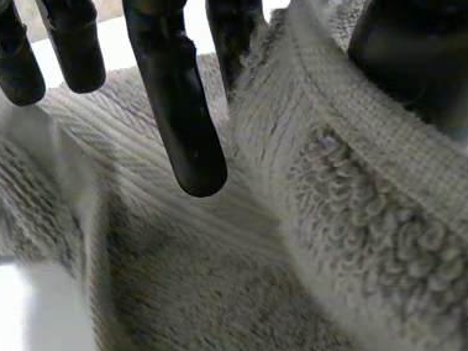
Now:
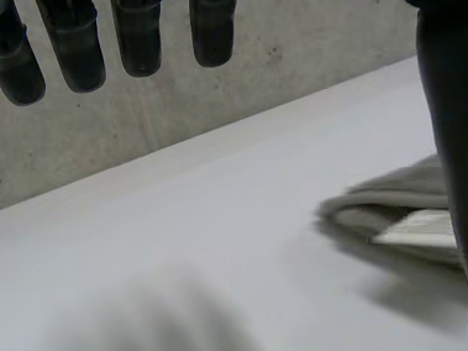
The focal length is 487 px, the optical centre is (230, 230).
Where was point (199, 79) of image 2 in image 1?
out of view
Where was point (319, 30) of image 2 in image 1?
out of view
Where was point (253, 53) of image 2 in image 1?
out of view
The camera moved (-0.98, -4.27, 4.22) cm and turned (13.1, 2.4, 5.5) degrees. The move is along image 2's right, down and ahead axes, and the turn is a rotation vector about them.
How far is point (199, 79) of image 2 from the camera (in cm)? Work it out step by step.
Match in image 1: out of view, so can't triangulate
Depth by eye ~ 67.0 cm
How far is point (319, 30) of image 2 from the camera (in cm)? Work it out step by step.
Match in image 1: out of view, so can't triangulate
Depth by eye ~ 72.7 cm
